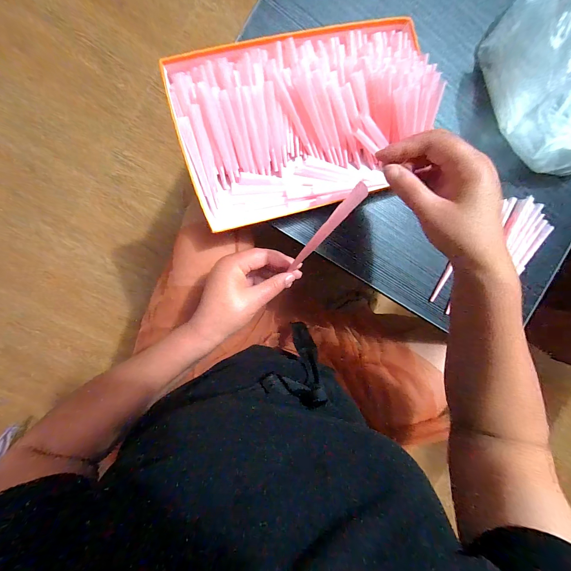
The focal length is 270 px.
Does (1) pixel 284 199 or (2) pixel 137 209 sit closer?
(1) pixel 284 199

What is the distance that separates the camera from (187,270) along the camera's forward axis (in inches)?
14.59

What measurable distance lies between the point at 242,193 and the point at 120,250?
0.67 m

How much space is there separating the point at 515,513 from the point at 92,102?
1.19 m

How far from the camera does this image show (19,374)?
0.94 metres

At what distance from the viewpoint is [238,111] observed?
29.8 cm

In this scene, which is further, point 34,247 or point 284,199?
point 34,247

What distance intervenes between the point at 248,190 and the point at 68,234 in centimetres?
77.2

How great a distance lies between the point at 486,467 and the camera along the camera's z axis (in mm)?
267

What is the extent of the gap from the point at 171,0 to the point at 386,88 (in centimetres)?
86.6

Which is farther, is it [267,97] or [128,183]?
[128,183]

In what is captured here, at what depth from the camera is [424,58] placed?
1.019 feet

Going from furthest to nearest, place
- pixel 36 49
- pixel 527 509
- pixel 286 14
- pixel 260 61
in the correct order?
pixel 36 49 > pixel 286 14 > pixel 260 61 > pixel 527 509

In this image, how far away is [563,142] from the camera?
354 millimetres

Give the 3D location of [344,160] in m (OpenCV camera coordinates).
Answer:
(0.078, -0.164, 0.352)

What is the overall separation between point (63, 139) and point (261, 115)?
2.787 ft

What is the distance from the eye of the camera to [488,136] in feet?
1.30

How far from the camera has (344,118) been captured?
1.057 ft

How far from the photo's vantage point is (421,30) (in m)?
0.37

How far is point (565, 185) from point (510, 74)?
216 mm

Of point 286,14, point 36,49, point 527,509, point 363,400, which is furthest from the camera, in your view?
point 36,49

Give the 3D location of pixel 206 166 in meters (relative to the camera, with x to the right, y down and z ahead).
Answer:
(-0.094, -0.142, 0.317)

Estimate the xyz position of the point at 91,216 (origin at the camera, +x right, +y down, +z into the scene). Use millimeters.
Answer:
(-588, -209, 814)
